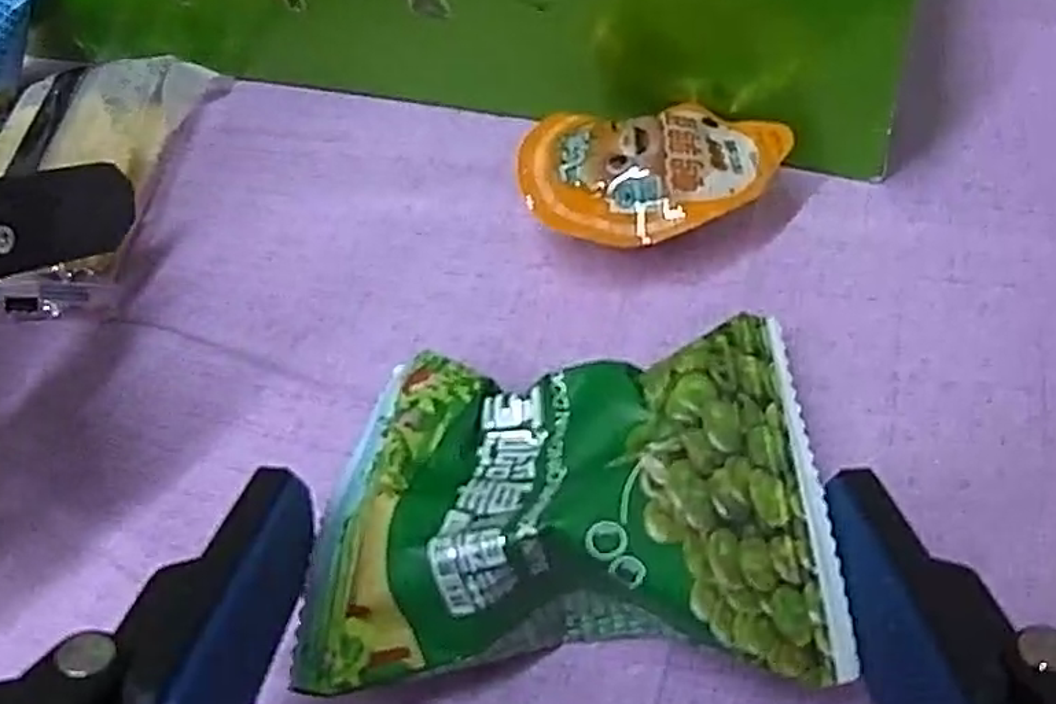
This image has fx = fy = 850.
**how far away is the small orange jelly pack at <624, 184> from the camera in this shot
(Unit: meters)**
0.144

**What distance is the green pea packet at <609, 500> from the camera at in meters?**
0.104

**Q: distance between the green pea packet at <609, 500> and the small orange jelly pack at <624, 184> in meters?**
0.060

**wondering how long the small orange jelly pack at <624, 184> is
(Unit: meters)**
0.046

